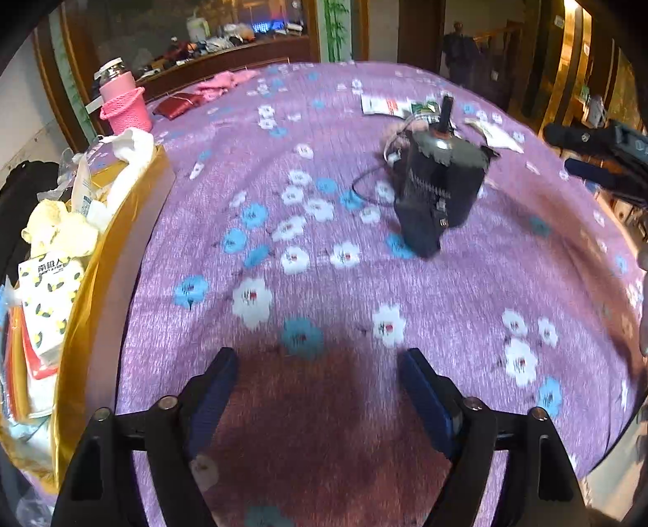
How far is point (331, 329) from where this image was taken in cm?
12.2

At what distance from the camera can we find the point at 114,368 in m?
0.101

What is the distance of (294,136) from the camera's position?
252mm

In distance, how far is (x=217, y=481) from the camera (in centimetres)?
7.5

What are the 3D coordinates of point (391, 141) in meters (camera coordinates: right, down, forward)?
(0.056, -0.103, 0.190)

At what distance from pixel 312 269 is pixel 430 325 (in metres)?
0.072

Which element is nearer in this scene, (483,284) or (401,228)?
(483,284)

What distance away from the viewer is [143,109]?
324 mm

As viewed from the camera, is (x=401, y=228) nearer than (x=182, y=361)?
No

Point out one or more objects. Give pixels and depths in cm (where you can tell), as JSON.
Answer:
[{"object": "bottle", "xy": [124, 103]}, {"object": "red pouch", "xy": [174, 105], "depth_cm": 38.7}, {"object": "gold cardboard box", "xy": [113, 261], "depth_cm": 11.8}]

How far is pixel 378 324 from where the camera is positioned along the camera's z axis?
0.124 meters

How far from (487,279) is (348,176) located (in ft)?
0.435

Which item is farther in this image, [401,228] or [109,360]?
[401,228]

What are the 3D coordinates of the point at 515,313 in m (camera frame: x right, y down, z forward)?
(0.116, 0.027, 0.120)

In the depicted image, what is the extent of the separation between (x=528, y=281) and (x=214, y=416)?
196mm

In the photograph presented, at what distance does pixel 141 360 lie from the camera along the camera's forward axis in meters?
0.109

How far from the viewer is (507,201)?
18.5 cm

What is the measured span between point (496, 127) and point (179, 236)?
450 mm
